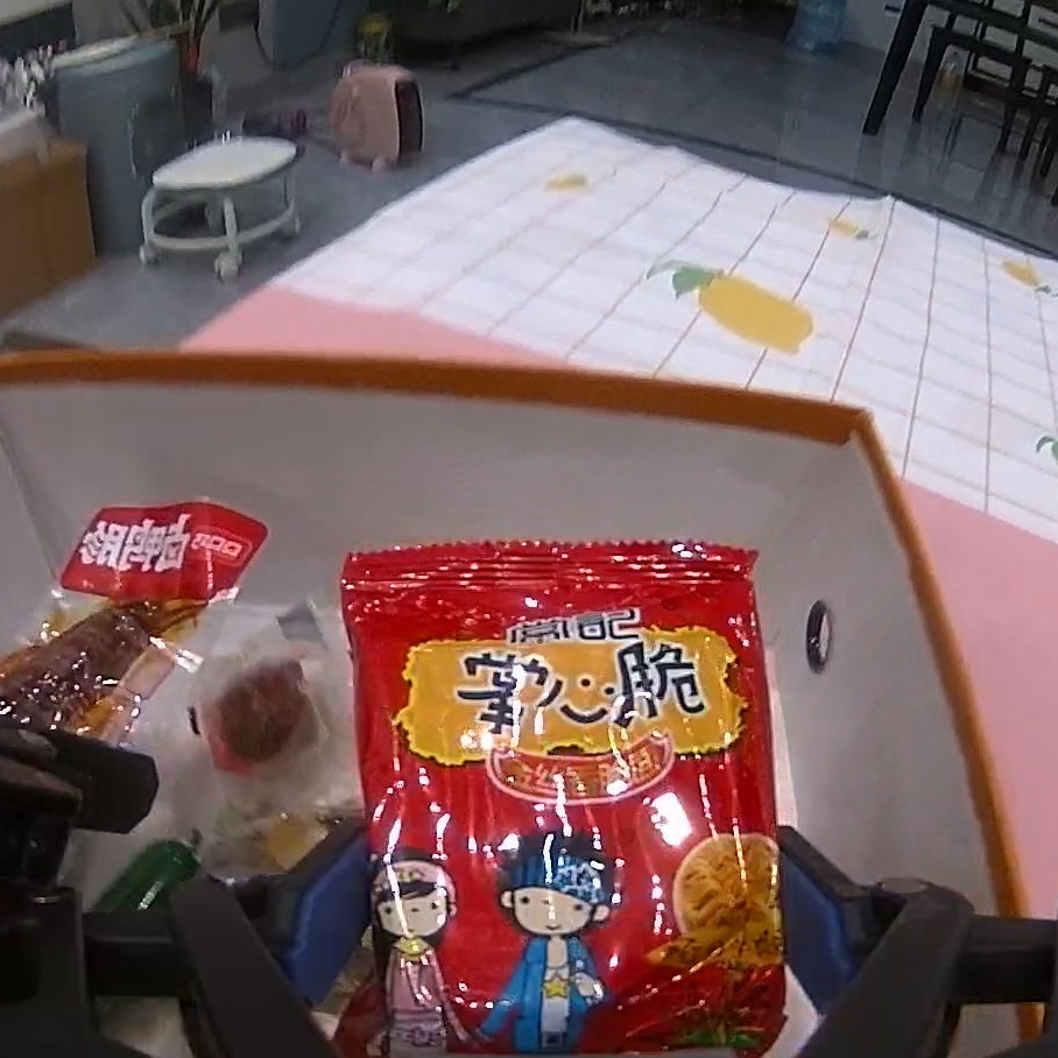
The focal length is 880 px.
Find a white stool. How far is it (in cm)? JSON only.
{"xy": [220, 170], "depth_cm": 122.9}
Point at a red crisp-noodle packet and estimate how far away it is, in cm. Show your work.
Location: (557, 707)
Opposite edges: (370, 820), (771, 796)
Span in the image = √((771 − 370)² + (820 − 796)²) = 402 px
True span ≈ 6.4 cm
Depth = focal length × true span / span in the image = 880 × 6.4 / 402 = 14.0 cm
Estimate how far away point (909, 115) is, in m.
2.782
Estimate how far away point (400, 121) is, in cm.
161.2
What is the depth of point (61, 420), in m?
0.247
